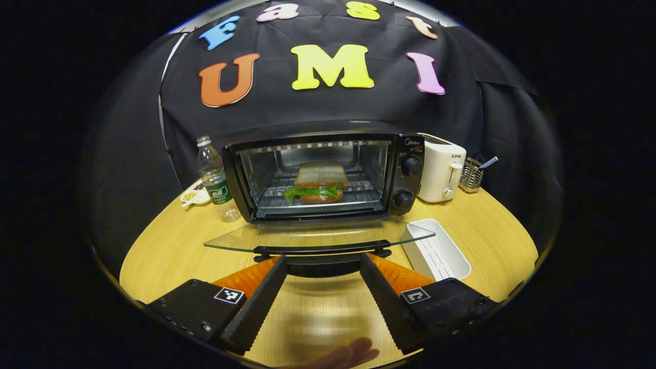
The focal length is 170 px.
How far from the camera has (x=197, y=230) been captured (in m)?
0.315

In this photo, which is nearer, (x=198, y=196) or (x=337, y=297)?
(x=337, y=297)

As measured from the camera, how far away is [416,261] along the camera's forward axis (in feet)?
0.678

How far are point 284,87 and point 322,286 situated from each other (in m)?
0.753

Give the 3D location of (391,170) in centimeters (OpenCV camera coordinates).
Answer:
(11.3, -3.4, 26.3)

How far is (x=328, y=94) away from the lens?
57.1 centimetres

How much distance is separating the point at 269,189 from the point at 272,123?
0.399 m

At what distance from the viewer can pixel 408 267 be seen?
22.0 centimetres

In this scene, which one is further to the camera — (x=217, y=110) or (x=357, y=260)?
(x=217, y=110)

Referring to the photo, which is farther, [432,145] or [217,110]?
[217,110]

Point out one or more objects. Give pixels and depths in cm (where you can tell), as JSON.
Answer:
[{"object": "white toaster", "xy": [442, 169], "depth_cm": 30.8}, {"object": "small white dish", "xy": [196, 196], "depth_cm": 42.3}, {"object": "round wooden worktop", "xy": [169, 245]}, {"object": "small wire basket", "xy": [472, 175]}, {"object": "white rectangular tray", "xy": [441, 254]}, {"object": "clear plastic water bottle", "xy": [213, 179]}]

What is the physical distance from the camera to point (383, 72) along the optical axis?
0.500 meters

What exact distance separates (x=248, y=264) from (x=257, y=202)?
14.9 cm

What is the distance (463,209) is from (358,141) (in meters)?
0.362

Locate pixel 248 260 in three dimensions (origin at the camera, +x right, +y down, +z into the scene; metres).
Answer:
(-0.146, 0.157, 0.258)

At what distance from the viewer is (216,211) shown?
38.6 centimetres

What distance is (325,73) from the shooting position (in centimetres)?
52.5

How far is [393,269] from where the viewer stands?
0.104m
